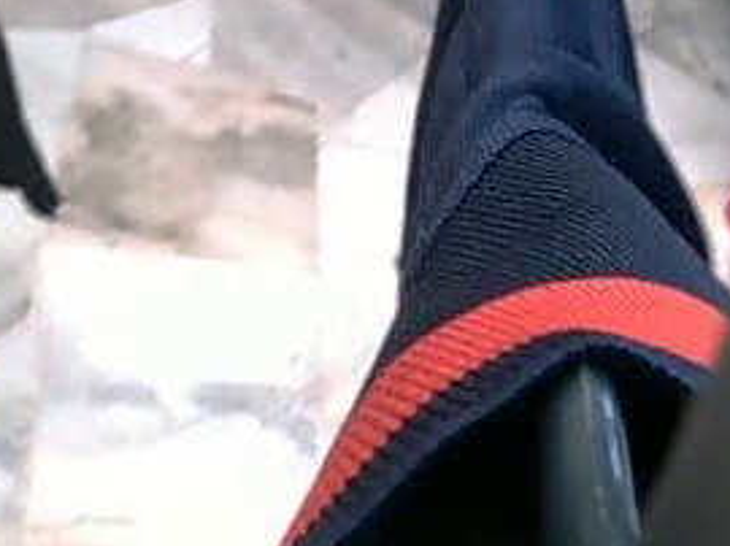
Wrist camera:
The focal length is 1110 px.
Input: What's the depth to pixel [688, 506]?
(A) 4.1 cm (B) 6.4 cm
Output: (B) 6.4 cm
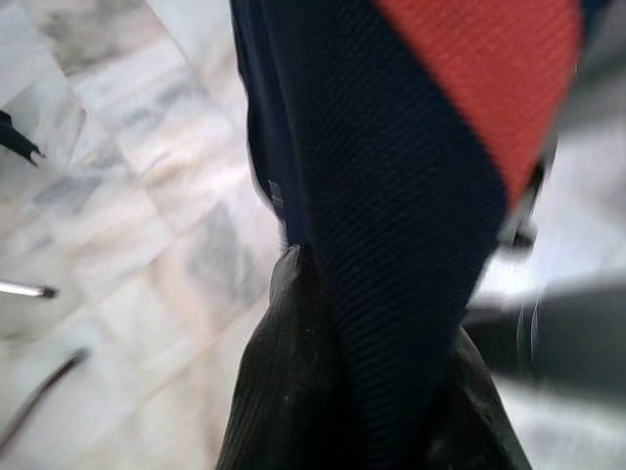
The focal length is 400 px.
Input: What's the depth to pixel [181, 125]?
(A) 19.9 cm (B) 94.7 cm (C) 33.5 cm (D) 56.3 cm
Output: (B) 94.7 cm
